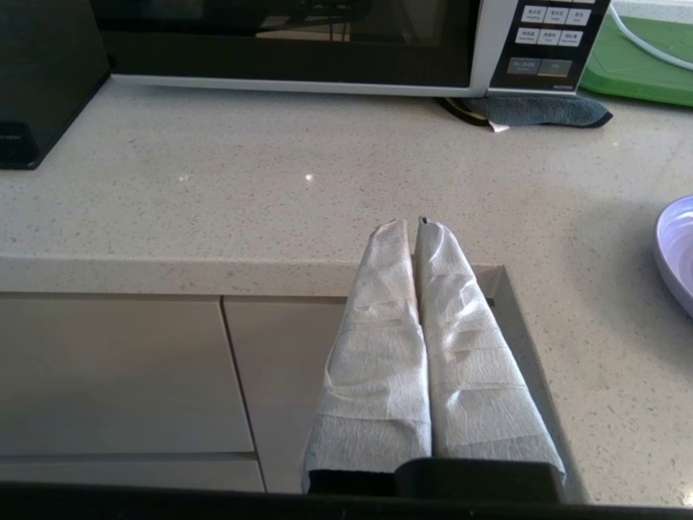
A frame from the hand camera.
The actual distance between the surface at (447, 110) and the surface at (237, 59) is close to 231 millimeters.
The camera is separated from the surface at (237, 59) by 457 millimeters.
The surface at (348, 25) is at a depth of 440 millimeters.
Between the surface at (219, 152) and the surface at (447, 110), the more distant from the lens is the surface at (447, 110).
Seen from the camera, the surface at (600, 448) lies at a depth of 251 millimeters.
